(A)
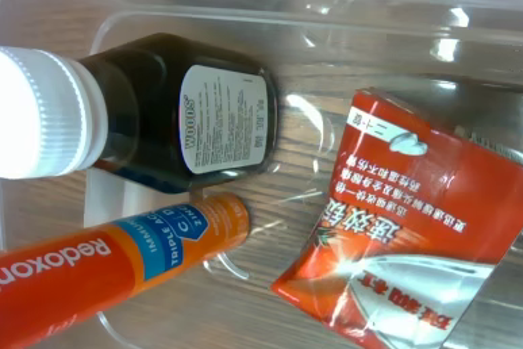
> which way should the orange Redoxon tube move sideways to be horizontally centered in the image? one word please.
right
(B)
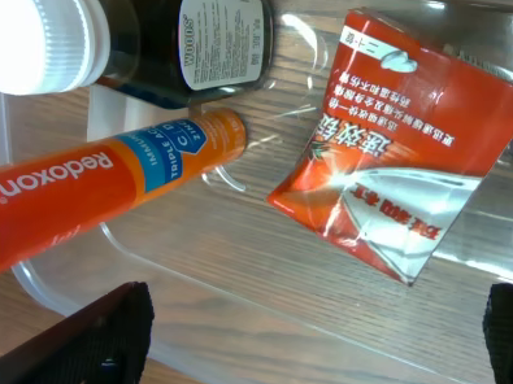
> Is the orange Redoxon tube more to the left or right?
left
